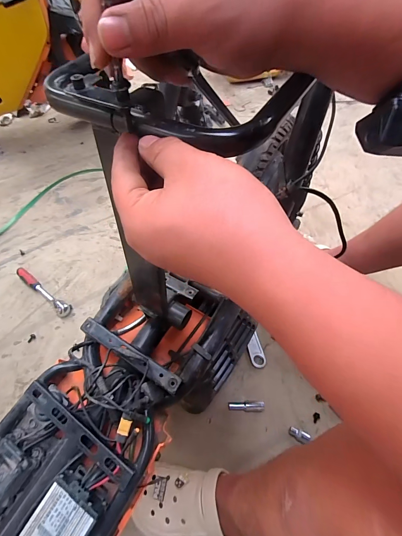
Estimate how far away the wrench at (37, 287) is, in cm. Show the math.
Edge pixels: (16, 271), (70, 314)
Physical span across the line of sight ≈ 21.1 cm
Span in pixels = √((70 - 16)² + (314 - 271)²) = 69 px
Focal length ≈ 280 px
Depth = focal length × physical span / span in pixels = 280 × 21.1 / 69 = 85.6 cm
